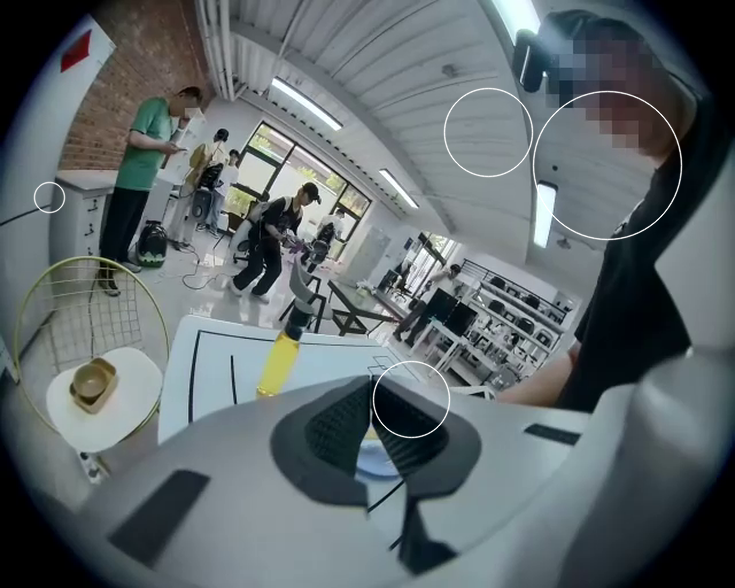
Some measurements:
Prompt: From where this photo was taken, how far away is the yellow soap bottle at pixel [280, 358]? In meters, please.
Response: 0.25 m

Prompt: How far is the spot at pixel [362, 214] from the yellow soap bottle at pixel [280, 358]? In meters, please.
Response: 5.13 m

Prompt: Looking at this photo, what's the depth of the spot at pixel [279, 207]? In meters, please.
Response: 1.58 m

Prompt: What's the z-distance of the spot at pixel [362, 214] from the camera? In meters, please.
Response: 4.79 m

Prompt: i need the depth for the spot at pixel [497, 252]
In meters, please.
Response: 3.37 m

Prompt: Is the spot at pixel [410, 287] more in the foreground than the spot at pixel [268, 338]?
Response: Nope

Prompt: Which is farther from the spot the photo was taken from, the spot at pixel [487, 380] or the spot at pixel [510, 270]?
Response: The spot at pixel [510, 270]

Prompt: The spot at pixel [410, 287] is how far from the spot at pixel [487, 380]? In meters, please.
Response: 2.94 m

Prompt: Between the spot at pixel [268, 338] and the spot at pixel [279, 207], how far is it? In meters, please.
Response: 1.67 m

